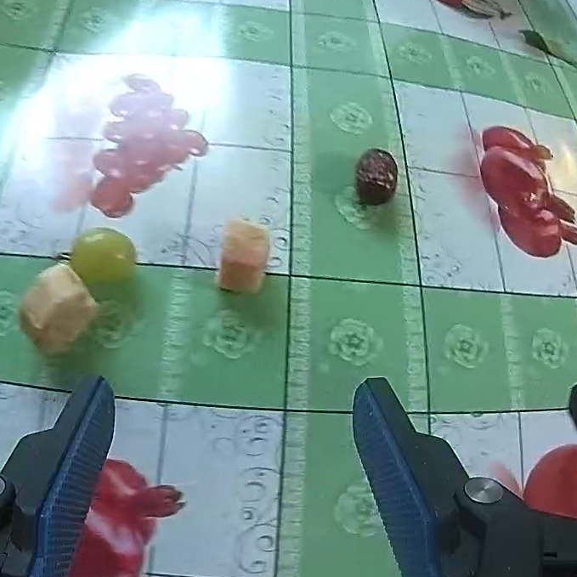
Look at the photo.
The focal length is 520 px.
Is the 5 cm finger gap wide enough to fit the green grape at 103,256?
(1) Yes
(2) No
1
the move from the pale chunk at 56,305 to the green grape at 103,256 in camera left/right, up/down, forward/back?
right: 1 cm / up: 2 cm / forward: 2 cm
